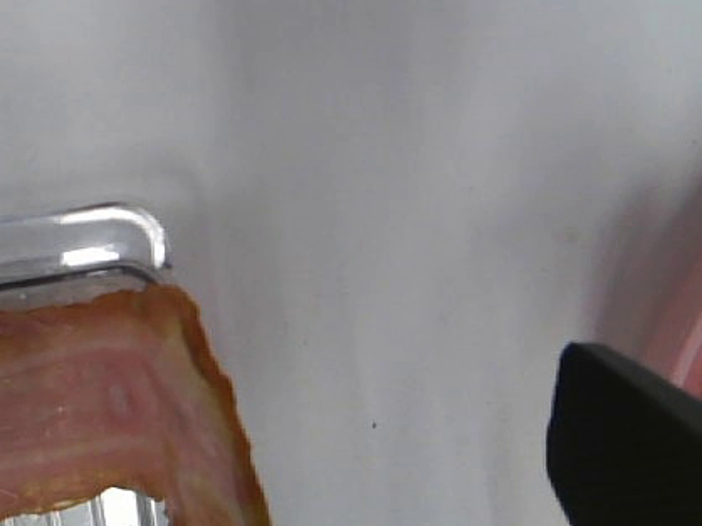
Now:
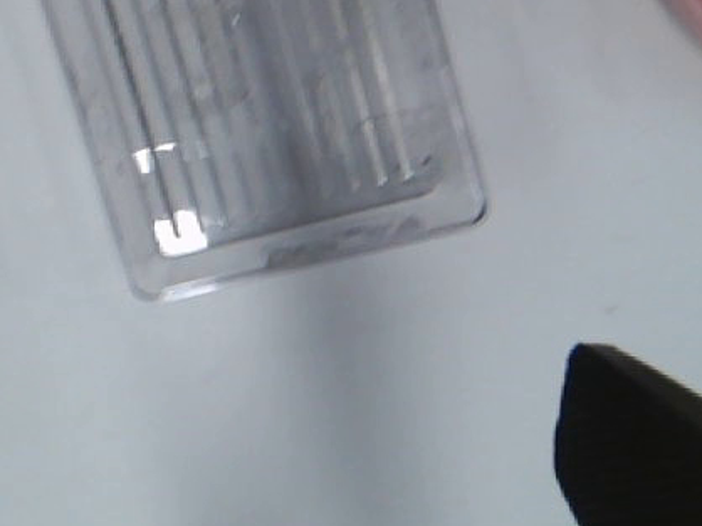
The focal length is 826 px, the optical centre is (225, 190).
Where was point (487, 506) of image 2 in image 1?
out of view
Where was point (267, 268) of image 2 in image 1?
out of view
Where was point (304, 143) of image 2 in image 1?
out of view
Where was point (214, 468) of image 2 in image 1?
out of view
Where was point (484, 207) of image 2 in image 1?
out of view
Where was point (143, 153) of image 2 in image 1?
out of view
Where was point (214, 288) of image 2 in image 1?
out of view
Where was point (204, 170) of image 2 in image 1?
out of view
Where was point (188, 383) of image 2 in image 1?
out of view
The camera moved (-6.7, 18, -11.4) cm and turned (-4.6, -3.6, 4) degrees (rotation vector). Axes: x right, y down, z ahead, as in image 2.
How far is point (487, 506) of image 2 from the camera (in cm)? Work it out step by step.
In image 1: out of view, so can't triangulate
Depth ≈ 34.9 cm
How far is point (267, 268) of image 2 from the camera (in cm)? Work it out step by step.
In image 1: out of view, so can't triangulate
Depth ≈ 34.0 cm
